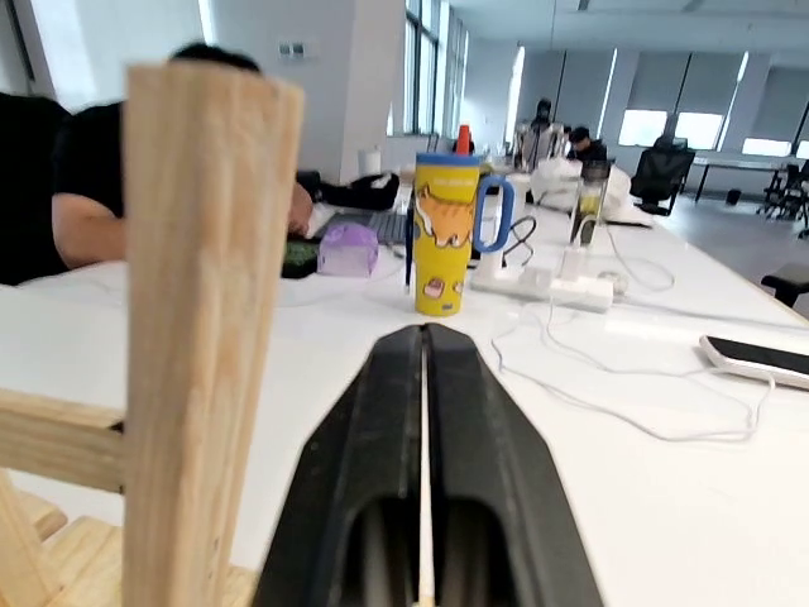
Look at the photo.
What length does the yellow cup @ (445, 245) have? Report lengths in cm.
20.6
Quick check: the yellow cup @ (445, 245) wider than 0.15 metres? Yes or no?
no
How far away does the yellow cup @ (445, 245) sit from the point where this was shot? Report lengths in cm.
49.6
